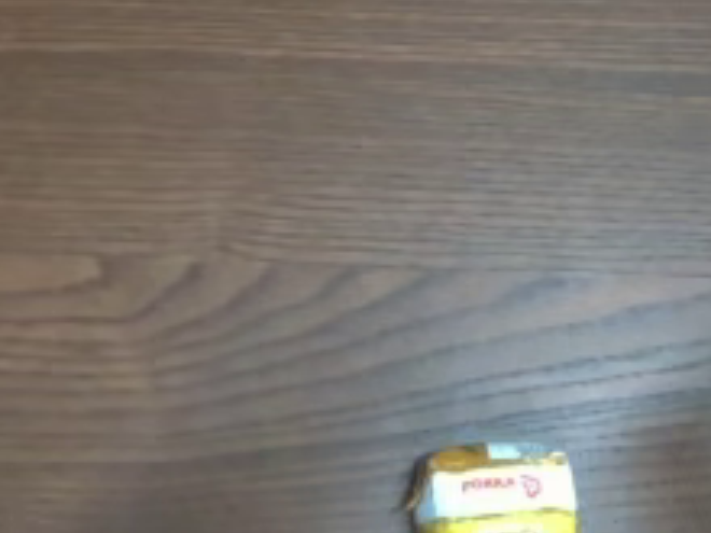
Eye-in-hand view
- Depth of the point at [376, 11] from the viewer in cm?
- The depth is 45.8 centimeters.
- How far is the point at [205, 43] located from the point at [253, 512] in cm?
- Approximately 19.4 centimeters.
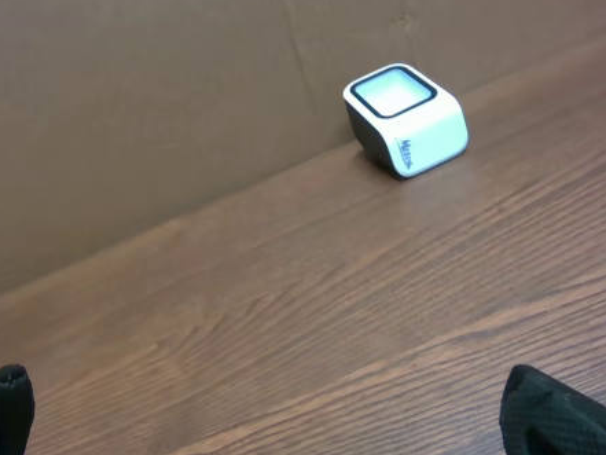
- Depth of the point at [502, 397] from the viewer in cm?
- The depth is 8.9 centimeters.
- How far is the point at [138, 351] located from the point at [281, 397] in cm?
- Approximately 16.1 centimeters.
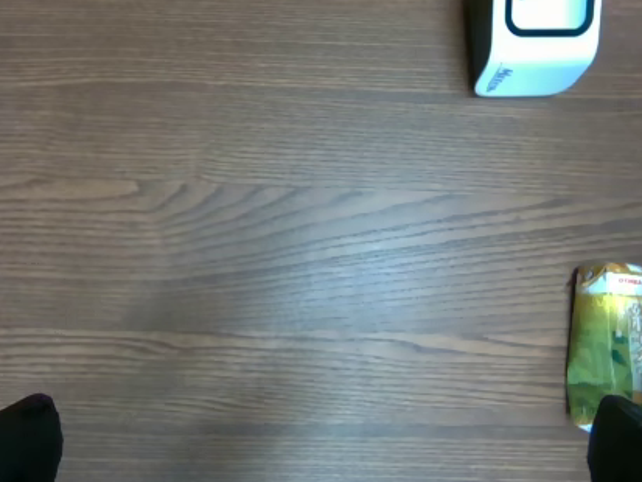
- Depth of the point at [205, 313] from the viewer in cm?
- The depth is 40.4 centimeters.
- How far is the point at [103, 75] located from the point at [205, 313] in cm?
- Approximately 22.1 centimeters.
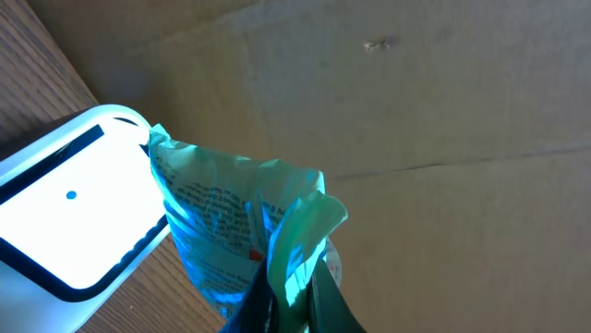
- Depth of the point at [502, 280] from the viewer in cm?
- The depth is 28.4 centimeters.
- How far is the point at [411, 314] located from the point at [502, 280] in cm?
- Approximately 11.0 centimeters.
